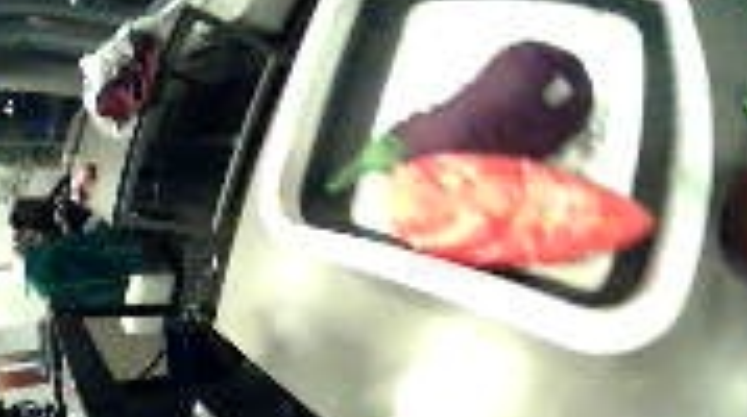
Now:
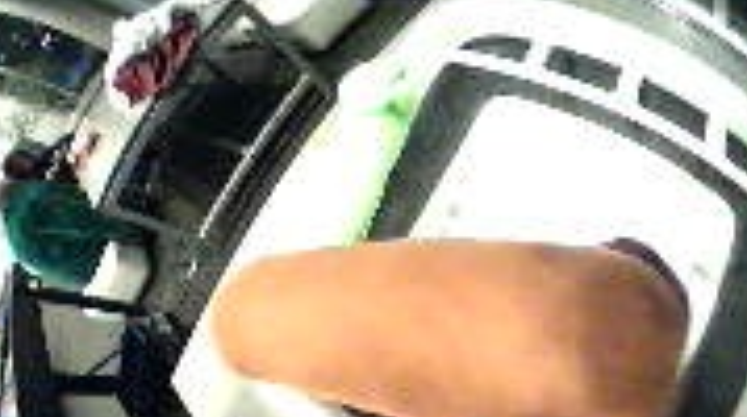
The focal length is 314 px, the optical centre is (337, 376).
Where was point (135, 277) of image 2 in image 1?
[164, 282]
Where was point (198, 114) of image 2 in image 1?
[182, 123]
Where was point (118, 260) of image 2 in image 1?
[146, 273]
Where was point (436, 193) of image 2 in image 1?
[390, 83]
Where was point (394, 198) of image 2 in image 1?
[356, 91]
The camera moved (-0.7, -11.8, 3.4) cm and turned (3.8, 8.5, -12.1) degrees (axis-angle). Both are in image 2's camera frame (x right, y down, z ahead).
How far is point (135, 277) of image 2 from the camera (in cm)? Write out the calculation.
In image 1: (164, 282)
Lens distortion: too large to triangulate
Estimated depth ≈ 164.7 cm
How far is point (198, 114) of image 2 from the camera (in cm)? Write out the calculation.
In image 1: (182, 123)
Lens distortion: too large to triangulate
Estimated depth ≈ 169.0 cm
